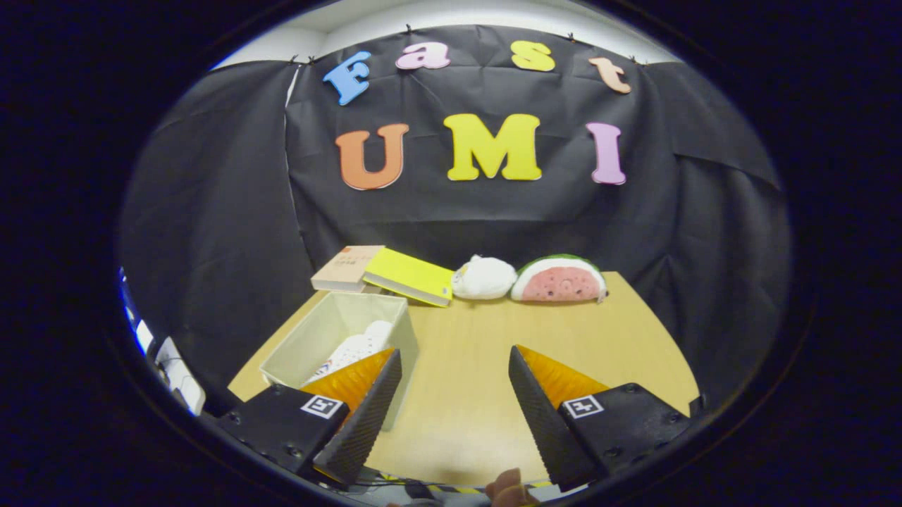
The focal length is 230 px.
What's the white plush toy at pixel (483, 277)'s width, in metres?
about 0.167m
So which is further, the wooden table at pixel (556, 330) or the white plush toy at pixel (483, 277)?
the white plush toy
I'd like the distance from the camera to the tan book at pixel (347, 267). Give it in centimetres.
about 56.6cm
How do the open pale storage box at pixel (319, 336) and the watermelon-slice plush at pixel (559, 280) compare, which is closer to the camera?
the open pale storage box
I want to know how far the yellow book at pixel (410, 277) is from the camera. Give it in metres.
about 0.592m
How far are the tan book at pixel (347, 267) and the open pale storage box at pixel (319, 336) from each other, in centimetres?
about 25.0cm
